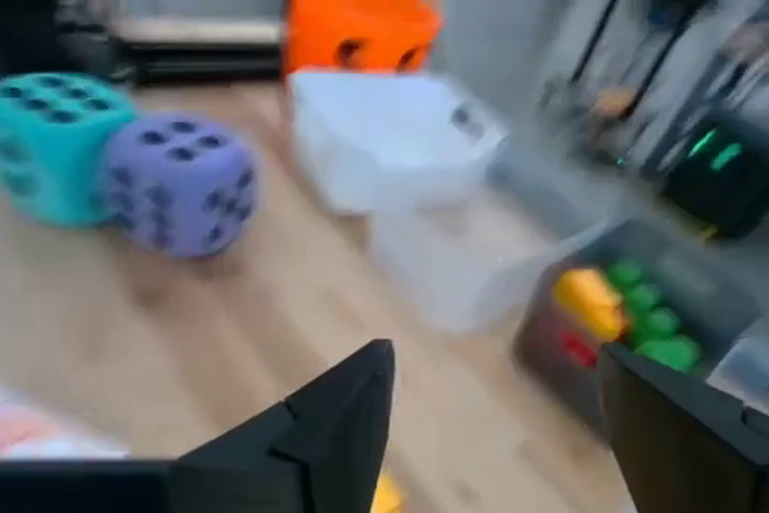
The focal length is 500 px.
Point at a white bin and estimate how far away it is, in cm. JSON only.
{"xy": [397, 136], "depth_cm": 59.7}
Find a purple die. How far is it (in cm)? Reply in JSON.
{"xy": [177, 174], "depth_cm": 32.7}
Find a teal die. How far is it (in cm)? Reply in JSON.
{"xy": [48, 116], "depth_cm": 32.2}
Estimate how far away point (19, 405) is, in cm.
24.7
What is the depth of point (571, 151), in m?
2.964
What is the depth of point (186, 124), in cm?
36.2
